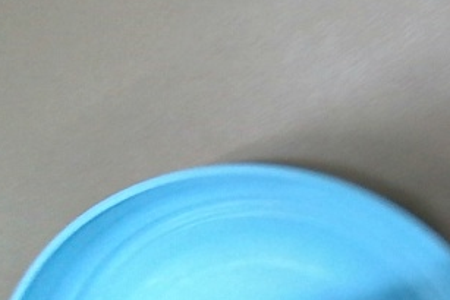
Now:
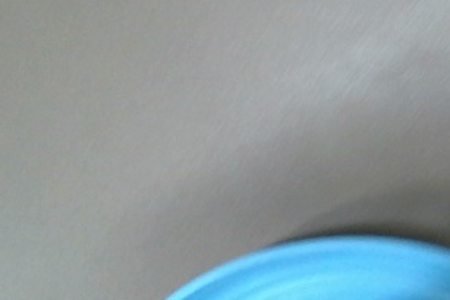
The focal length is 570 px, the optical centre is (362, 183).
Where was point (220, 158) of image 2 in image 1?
[148, 90]
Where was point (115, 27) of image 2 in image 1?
out of view
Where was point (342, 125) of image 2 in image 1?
[261, 65]
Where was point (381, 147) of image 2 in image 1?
[296, 87]
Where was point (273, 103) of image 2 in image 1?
[199, 41]
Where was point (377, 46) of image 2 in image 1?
out of view
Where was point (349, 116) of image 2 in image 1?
[268, 57]
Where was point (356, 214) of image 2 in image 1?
[271, 148]
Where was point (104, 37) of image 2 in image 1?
out of view
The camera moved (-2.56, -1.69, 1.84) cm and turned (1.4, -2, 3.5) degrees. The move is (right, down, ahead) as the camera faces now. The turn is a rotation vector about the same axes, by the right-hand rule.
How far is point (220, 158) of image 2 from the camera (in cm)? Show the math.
In image 1: (148, 90)
Lens distortion: small
With the camera's turn undone = (148, 90) rotated by (-1.4, 2, -3.5) degrees = (166, 118)
Disparity in x = 166 - 220 = -54 px
Pixels from centre = 166 - 362 = -196 px
Depth = (focal length * move right - pixels from centre * move ahead) / disparity = (570 * (-2.56) - (-196) * 1.84) / (-54) = (-1459.2 - (-360.64)) / (-54) = -1098.56 / (-54) = 20.3 cm
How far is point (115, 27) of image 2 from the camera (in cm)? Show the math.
In image 1: out of view, so can't triangulate
Estimated depth ≈ 19.7 cm
